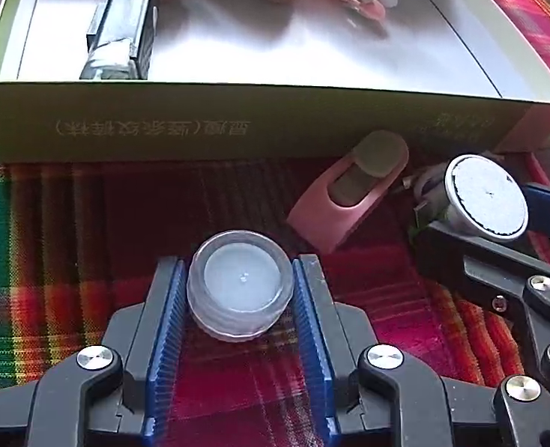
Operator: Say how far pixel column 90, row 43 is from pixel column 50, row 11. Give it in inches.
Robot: 2.1 inches
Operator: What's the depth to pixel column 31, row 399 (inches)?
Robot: 2.8 inches
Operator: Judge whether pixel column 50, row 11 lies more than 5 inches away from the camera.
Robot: Yep
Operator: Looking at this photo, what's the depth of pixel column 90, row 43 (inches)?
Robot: 5.6 inches
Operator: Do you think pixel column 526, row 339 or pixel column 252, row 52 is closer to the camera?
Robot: Pixel column 526, row 339
